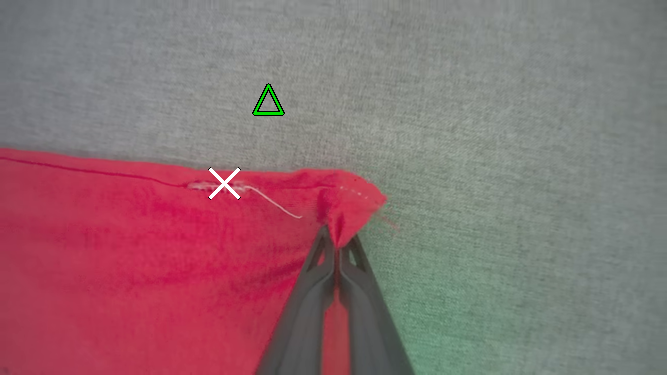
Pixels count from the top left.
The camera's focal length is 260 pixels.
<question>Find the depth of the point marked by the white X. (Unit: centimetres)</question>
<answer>About 10.8 centimeters.</answer>
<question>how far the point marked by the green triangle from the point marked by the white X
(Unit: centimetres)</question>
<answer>About 4.3 centimeters.</answer>
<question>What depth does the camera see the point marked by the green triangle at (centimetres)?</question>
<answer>About 11.9 centimeters.</answer>
